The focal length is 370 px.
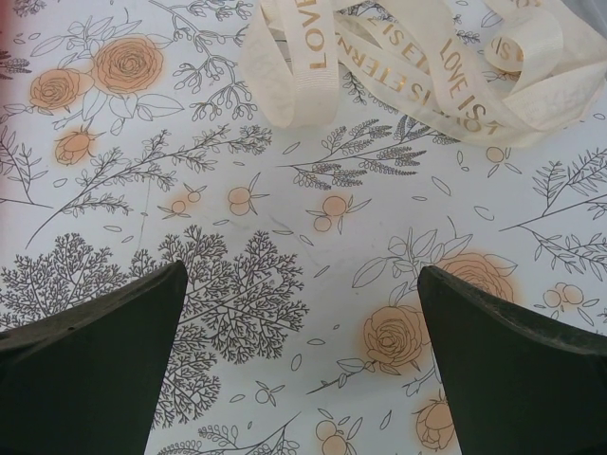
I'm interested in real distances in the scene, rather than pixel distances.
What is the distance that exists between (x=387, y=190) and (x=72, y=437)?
156 mm

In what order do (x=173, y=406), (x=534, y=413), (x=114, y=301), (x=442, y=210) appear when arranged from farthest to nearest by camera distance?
(x=442, y=210) > (x=173, y=406) > (x=114, y=301) > (x=534, y=413)

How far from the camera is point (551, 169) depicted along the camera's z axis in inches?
7.61

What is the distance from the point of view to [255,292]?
0.568ft

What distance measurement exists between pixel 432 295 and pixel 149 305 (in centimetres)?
9.7

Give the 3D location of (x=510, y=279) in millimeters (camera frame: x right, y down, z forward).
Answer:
(98, 25, 176)

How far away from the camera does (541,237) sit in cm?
18.2

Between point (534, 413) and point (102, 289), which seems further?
point (102, 289)

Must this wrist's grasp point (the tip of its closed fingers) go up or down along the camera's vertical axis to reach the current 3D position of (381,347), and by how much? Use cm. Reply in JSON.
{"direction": "down", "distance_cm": 3.5}

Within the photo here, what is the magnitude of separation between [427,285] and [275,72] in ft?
0.463

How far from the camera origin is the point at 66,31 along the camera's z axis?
214 millimetres

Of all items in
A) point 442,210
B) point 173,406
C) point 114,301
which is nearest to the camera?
point 114,301

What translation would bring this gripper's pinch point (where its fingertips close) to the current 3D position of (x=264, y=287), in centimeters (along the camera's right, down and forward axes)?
(-1.7, 1.0, 2.4)

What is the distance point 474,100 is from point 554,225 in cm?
7.4

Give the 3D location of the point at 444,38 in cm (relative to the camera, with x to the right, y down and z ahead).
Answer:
(7.2, -9.8, 19.3)

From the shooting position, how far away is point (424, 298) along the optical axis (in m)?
0.145

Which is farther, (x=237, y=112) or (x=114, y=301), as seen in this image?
(x=237, y=112)

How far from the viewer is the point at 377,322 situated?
0.557 ft

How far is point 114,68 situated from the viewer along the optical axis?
0.207 metres

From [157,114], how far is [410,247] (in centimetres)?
14.9

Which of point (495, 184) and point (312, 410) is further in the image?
point (495, 184)

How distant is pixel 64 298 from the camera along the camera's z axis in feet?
0.562

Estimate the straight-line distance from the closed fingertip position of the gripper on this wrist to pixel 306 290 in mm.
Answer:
27

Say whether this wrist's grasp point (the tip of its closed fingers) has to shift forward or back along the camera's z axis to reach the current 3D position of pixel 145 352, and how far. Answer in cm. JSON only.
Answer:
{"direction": "back", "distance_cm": 3.6}

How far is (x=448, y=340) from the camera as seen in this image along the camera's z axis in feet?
0.394

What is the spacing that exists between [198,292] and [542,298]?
16.1 cm

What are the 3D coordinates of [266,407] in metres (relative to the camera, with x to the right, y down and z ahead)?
(-0.016, 0.078, 0.159)
